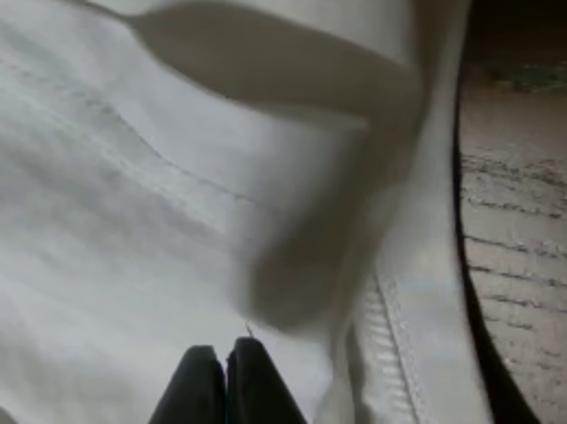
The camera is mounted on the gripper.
The camera is separated from the point at (522,55) by 10.5 centimeters.
The point at (22,379) appears at a camera distance of 17.5 centimeters.
The distance of the point at (290,335) from the point at (522,55) is about 6.5 centimeters.
